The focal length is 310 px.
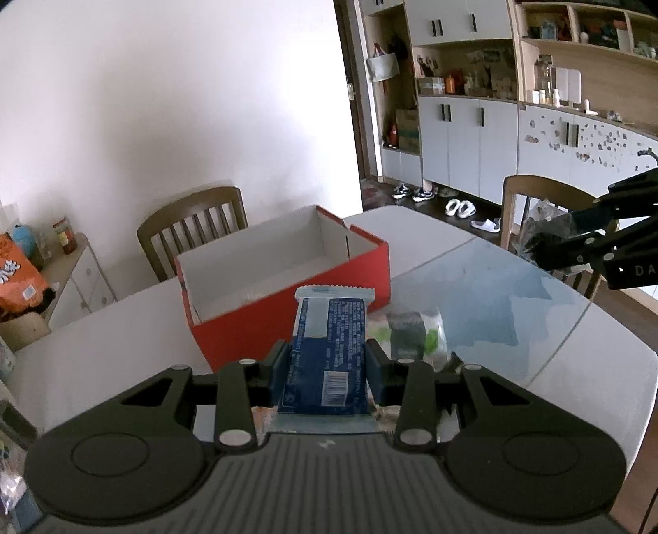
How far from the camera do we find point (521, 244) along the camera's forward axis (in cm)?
18.4

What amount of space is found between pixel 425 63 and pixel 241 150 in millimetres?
1971

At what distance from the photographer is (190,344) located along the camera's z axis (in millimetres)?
453

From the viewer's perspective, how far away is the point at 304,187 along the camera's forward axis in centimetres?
137.5

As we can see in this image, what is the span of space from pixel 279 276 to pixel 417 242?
285 millimetres

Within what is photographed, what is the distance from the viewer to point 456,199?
2.322m

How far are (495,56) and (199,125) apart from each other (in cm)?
219.4

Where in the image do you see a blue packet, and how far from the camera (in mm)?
(327, 349), 149 mm

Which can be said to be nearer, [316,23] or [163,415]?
[163,415]

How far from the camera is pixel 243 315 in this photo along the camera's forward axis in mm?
342

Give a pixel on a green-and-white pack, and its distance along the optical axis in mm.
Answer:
(415, 332), 354 mm

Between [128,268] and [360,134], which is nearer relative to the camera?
[128,268]

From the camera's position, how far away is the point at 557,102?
4.381ft

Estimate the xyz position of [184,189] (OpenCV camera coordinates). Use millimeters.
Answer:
(-559, -338, 1124)

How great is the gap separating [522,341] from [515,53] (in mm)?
1990

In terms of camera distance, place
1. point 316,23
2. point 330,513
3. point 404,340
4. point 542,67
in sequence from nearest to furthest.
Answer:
point 330,513, point 404,340, point 316,23, point 542,67

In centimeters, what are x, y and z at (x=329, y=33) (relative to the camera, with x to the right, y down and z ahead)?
(2.8, -105.7, 105.2)

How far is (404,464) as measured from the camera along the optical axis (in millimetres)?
50

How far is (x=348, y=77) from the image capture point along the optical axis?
8.682 ft
